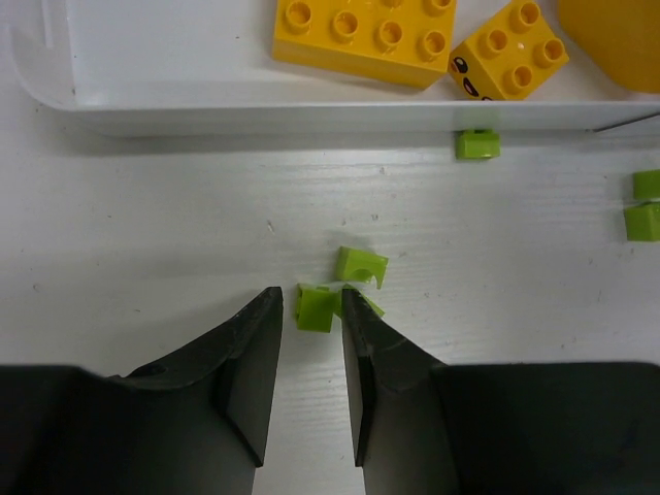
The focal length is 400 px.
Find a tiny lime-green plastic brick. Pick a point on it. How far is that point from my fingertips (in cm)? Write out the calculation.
Where the fingertips would meet: pixel (316, 297), depth ≈ 14.9 cm
Tiny lime-green plastic brick: pixel (358, 265), depth ≈ 15.3 cm
Forward = object depth − fingertip depth = 15.3 − 14.9 = 0.4 cm
Right of the fingertips ≈ 1.6 cm
Down from the fingertips ≈ -1.2 cm
Straight-line distance = √(forward² + right² + down²) = √(0.4² + 1.6² + (-1.2)²) = 2.0 cm
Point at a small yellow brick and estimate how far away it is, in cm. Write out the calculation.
Pixel: (514, 52)
Opposite edges: (483, 26), (535, 89)
Size in the image = √((535 − 483)² + (89 − 26)²) = 82 px
True size ≈ 3.0 cm
Distance = focal length × true size / size in the image = 400 × 3.0 / 82 = 14.6 cm
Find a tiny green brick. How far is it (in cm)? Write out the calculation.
Pixel: (642, 219)
Opposite edges: (641, 205), (641, 240)
Size in the image = 240 − 205 = 35 px
True size ≈ 1.6 cm
Distance = focal length × true size / size in the image = 400 × 1.6 / 35 = 18.3 cm
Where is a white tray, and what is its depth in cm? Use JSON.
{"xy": [140, 66], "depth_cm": 14.7}
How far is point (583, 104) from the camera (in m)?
0.138
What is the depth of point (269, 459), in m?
0.169
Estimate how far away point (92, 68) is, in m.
0.144
